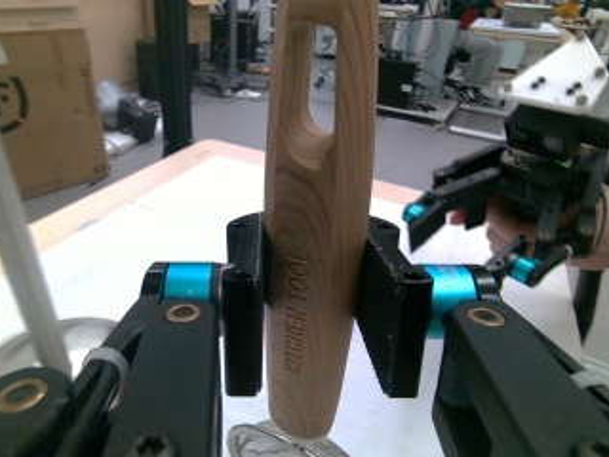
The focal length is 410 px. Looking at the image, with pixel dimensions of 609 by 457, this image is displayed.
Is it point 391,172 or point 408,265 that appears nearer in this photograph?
point 408,265

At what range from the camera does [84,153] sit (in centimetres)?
179.4

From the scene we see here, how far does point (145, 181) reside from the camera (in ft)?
1.921

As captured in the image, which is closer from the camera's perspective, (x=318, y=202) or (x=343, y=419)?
(x=318, y=202)

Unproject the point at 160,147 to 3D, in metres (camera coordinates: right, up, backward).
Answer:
(-0.828, 0.465, -2.309)

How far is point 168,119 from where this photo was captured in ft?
4.563

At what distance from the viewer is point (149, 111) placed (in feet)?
7.470

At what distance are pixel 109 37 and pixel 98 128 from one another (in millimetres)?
1418

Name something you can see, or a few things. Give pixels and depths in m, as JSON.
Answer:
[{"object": "wooden handle", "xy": [314, 219], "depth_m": 0.088}]

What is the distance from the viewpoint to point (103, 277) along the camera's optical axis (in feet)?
1.285

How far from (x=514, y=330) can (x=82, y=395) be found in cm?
6.8

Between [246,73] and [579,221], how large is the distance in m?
3.736

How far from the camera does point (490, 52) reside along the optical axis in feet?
11.260

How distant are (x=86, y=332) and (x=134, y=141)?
86.28 inches

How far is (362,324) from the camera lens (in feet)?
0.322

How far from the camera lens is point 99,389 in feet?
0.192

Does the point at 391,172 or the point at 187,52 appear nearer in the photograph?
the point at 187,52

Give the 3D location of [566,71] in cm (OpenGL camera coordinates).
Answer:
(16.3, 9.8, -27.2)
